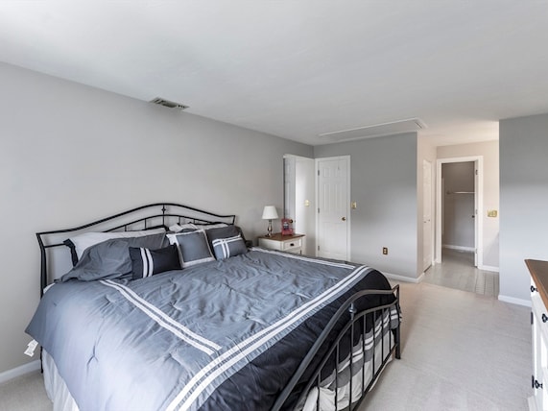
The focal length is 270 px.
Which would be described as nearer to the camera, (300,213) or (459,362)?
(459,362)

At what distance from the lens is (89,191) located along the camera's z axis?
2.53m

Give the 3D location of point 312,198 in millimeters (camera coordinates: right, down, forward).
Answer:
(779, -145, 5337)

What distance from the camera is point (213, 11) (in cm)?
148

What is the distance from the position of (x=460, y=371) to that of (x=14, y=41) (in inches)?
158

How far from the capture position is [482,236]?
189 inches

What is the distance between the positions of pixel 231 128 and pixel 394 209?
2856mm

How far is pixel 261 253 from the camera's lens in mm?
3055

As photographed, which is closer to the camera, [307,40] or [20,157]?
[307,40]

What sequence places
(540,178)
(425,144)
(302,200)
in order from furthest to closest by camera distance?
1. (302,200)
2. (425,144)
3. (540,178)

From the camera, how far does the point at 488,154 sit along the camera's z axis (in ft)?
15.3

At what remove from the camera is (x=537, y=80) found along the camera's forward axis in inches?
87.3

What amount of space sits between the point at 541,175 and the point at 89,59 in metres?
4.77

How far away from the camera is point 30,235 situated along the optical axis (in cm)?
223

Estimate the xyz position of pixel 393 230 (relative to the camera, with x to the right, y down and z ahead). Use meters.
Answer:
(1.96, 0.42, 4.32)

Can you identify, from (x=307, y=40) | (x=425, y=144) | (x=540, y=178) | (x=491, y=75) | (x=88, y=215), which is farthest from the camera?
(x=425, y=144)

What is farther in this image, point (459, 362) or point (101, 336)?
point (459, 362)

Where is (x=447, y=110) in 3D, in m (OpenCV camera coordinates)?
(2.01, -1.09, 3.01)

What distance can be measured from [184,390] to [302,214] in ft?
14.9

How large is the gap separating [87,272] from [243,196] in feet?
7.23

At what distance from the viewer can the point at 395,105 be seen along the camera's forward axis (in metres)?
2.89

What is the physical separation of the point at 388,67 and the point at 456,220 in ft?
19.7

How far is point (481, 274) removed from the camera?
14.9ft
